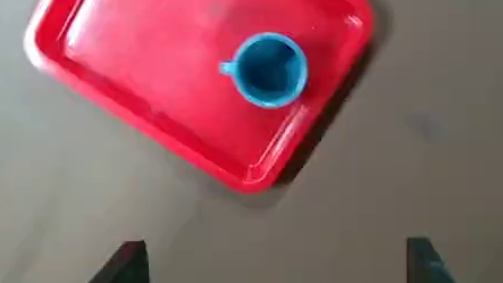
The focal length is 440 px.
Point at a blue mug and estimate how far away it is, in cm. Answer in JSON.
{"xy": [269, 66], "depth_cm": 51.6}
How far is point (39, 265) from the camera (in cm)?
56.7
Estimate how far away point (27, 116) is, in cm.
54.1
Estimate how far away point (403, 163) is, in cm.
53.2
